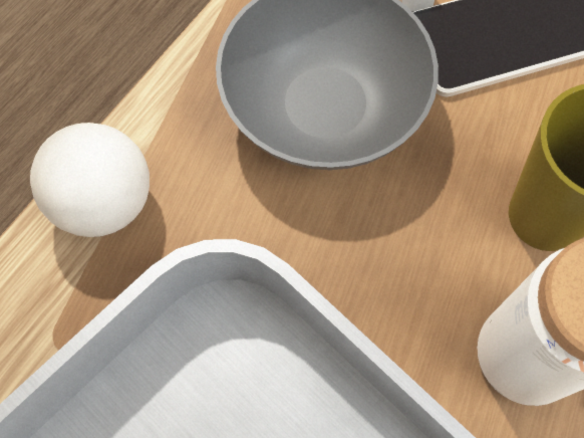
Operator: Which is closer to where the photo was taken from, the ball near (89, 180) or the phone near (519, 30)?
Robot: The ball
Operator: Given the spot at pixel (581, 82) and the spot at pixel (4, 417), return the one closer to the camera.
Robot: The spot at pixel (4, 417)
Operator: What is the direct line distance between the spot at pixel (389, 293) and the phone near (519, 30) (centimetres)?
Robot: About 21.0 centimeters
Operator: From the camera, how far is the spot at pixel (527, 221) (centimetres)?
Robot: About 42.7 centimeters
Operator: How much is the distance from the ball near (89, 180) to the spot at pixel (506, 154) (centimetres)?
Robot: About 26.2 centimeters
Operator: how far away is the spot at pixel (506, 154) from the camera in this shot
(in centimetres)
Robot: About 47.5 centimeters
